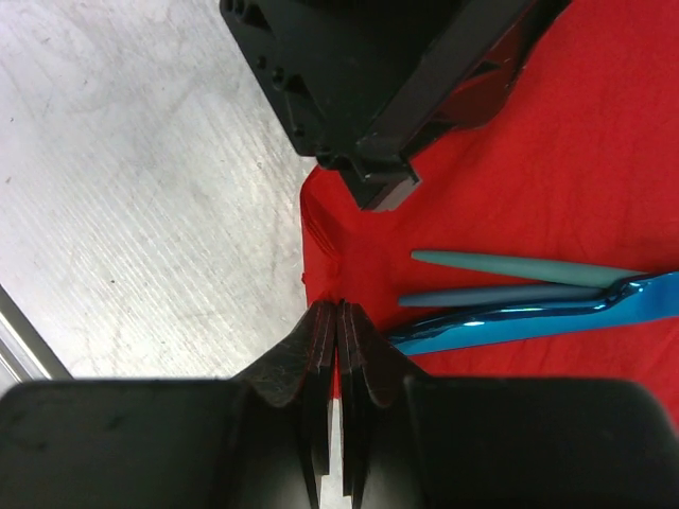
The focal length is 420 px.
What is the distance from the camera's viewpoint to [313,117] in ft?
0.259

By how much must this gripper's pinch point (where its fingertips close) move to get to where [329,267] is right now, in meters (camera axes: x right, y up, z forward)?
(0.000, 0.013, 0.021)

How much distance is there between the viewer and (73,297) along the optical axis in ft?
0.670

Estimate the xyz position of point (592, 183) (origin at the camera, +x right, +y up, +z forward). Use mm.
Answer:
(97, 26, 158)

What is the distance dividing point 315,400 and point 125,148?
15.1cm

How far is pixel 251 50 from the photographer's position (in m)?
0.091

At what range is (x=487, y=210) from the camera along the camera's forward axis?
16.6cm

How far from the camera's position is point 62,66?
0.577ft

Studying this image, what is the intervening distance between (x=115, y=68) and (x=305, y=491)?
0.586 feet

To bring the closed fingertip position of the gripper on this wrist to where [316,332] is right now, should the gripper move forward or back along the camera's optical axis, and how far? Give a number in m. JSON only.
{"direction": "back", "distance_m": 0.040}

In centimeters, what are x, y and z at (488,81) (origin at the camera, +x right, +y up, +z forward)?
(4.3, 4.9, 11.7)

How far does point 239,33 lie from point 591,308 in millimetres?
154

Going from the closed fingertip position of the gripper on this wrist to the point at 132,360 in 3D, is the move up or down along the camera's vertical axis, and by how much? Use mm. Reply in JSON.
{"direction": "down", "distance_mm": 35}

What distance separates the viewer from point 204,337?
200mm

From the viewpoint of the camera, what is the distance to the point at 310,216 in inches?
6.62

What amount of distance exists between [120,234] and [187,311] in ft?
0.153

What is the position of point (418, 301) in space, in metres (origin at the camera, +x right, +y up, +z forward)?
(0.033, -0.020, 0.172)

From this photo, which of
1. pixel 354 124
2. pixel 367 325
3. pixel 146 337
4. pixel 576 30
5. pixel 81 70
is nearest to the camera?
pixel 354 124

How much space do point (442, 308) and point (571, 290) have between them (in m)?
0.050

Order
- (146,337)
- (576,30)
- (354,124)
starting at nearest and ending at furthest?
(354,124), (576,30), (146,337)

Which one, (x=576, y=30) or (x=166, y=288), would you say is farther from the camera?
(x=166, y=288)

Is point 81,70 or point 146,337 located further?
point 146,337

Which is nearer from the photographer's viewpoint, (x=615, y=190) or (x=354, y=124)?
(x=354, y=124)

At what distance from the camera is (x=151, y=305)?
0.654ft

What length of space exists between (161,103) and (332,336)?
4.94 inches

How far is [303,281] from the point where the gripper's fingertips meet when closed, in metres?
0.035

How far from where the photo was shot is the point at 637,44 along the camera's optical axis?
0.477ft
